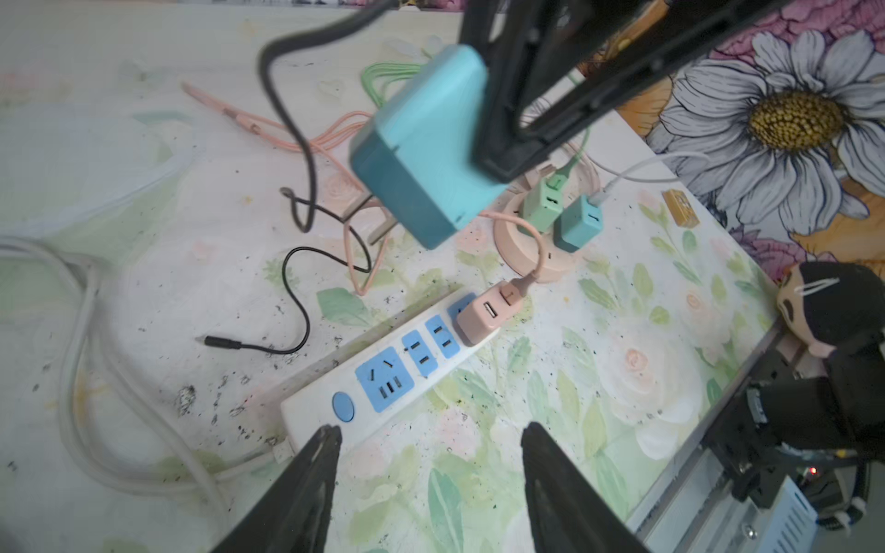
Q1. find the forward offset of the white power strip at (355, 398) from the fingertips along the gripper's pointing direction
(in cm)
A1. 9.8 centimeters

Q2. find the forward offset of the teal plug at (579, 223) from the fingertips along the gripper's pointing direction
(in cm)
A2. 23.6 centimeters

Q3. find the forward offset of the teal charger at (413, 146) from the fingertips along the gripper's pointing direction
(in cm)
A3. 3.1 centimeters

Q4. Align with the white power strip at (355, 398): left or right?
A4. left

